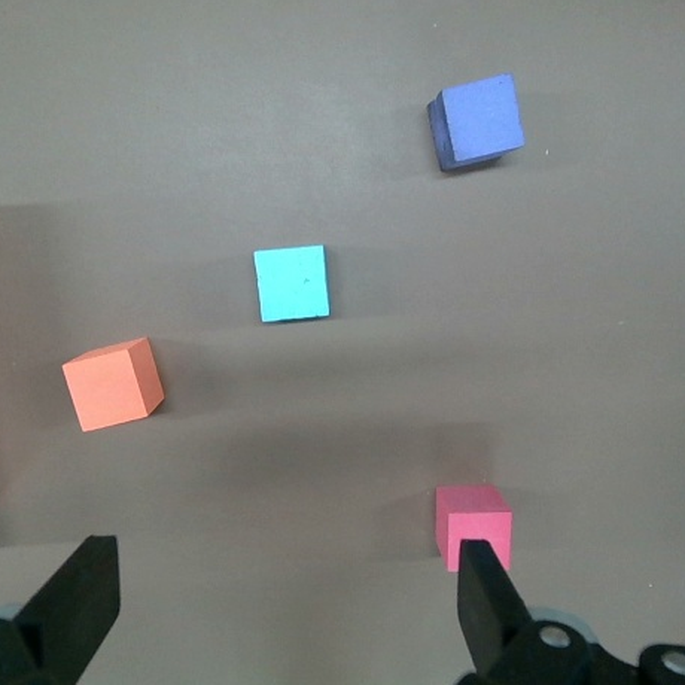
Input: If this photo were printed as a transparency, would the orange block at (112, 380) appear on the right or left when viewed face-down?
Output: Right
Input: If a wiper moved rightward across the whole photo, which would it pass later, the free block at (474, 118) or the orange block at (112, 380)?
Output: The free block
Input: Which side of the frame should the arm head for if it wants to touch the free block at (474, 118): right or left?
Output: Right
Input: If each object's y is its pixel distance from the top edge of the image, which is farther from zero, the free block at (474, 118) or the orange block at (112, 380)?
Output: The orange block
